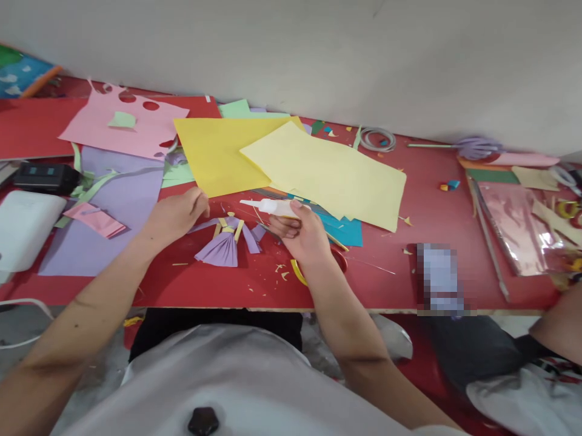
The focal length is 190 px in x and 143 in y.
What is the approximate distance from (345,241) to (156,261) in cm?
35.2

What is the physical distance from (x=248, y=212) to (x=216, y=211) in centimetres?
6.0

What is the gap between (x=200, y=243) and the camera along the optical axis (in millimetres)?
301

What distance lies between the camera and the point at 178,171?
0.317 m

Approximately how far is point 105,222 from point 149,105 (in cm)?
31.2

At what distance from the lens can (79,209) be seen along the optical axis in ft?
0.739

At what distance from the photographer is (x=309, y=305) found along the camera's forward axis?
1.121ft

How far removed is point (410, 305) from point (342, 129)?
53.2 centimetres

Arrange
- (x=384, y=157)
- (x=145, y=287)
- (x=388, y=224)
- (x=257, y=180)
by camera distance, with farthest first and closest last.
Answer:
1. (x=384, y=157)
2. (x=388, y=224)
3. (x=257, y=180)
4. (x=145, y=287)

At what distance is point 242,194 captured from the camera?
0.355 meters

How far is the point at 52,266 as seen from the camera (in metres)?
0.197

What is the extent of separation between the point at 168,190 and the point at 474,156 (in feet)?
2.565

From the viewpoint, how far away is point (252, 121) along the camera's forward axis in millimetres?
401

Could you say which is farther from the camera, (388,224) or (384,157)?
(384,157)

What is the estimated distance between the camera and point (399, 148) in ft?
1.905

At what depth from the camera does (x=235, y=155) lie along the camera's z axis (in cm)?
36.1

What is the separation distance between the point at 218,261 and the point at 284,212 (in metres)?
0.142

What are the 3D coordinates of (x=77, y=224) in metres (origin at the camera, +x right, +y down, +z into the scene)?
(-0.336, 0.014, 0.226)

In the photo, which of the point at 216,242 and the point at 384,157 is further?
the point at 384,157

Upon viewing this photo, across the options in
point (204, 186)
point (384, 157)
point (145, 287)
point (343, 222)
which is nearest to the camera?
point (145, 287)

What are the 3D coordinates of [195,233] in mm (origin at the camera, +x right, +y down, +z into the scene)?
(-164, 37, 303)

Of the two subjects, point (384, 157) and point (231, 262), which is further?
point (384, 157)

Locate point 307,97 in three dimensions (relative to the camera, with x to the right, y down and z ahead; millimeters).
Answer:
(31, -345, 432)
